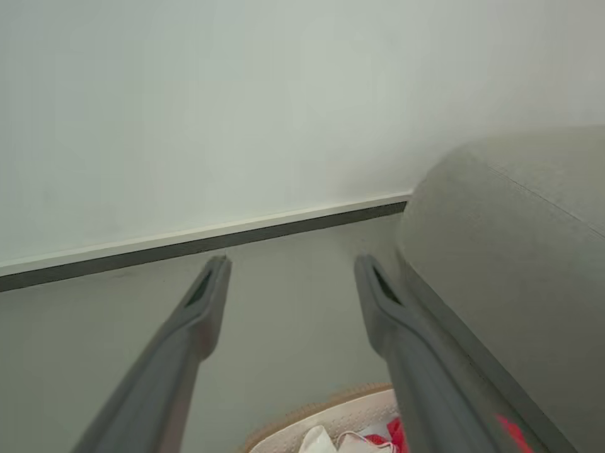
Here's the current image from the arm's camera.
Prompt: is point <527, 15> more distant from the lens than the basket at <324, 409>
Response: yes

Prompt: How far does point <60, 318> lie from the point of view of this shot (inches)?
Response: 20.4 inches

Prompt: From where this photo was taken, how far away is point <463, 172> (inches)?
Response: 19.2 inches

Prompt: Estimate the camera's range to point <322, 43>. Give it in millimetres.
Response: 534 millimetres

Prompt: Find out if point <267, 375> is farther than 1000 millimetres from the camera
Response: no

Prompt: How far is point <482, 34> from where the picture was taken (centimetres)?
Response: 65.8 centimetres

